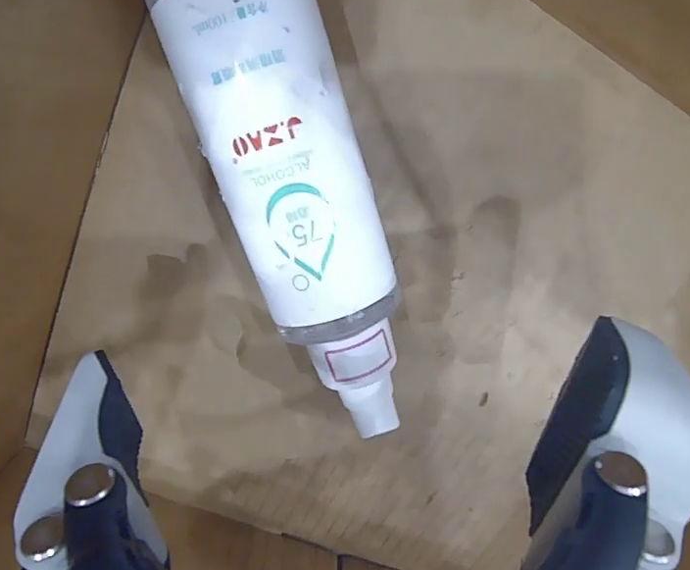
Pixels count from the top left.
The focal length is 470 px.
Q: Check whether the distance from the camera to point (599, 519) exceeds 11 cm. (Y/N)
A: N
Q: Could you check which is nearer to the camera, point (183, 245) or the white spray bottle at pixel (274, 167)?
A: white spray bottle at pixel (274, 167)
Q: Range to point (312, 118) (cm)?
A: 11.4
Q: camera distance: point (396, 519) less than point (671, 275)? (Y/N)
A: N
